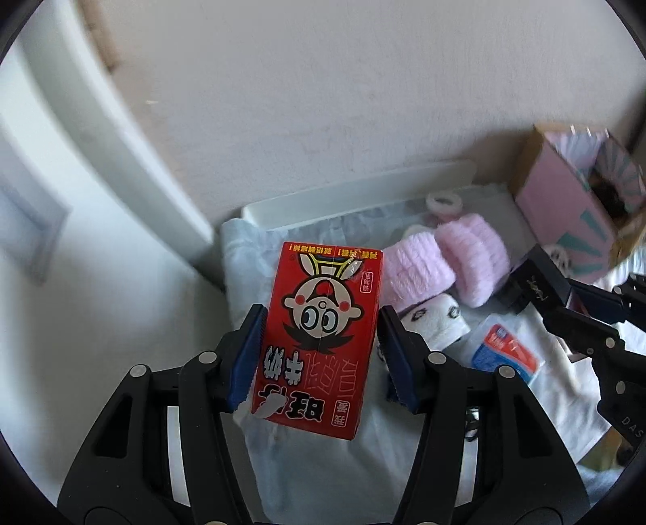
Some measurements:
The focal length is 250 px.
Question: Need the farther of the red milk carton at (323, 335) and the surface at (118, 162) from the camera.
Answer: My answer is the surface at (118, 162).

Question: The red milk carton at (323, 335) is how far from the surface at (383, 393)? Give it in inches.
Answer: I'd say 5.7 inches.

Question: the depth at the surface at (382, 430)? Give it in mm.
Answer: I'd estimate 182 millimetres.

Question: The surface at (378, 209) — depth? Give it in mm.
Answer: Its depth is about 297 millimetres.

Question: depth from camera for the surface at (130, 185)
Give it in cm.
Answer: 20.0 centimetres, roughly.

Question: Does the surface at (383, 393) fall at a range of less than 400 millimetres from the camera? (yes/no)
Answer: Yes.

